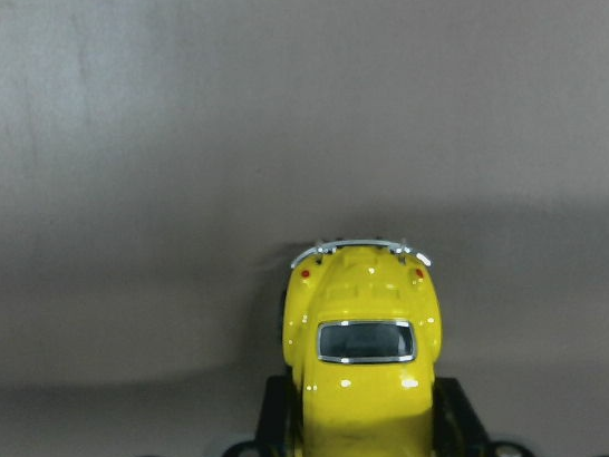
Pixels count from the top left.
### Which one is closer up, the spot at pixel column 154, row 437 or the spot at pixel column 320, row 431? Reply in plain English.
The spot at pixel column 320, row 431, it seems.

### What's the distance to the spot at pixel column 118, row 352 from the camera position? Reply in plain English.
Maybe 17.4 centimetres.

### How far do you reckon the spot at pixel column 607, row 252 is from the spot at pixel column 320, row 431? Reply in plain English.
Around 10.7 centimetres, point to point.

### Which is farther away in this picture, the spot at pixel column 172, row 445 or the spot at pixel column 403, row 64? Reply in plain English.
The farther one is the spot at pixel column 172, row 445.

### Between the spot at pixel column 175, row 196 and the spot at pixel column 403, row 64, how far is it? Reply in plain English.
~8.1 centimetres

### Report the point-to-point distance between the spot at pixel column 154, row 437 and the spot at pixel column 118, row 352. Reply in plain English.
About 3.2 centimetres apart.

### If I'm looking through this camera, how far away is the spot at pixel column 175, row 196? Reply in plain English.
I'd say 16.4 centimetres.

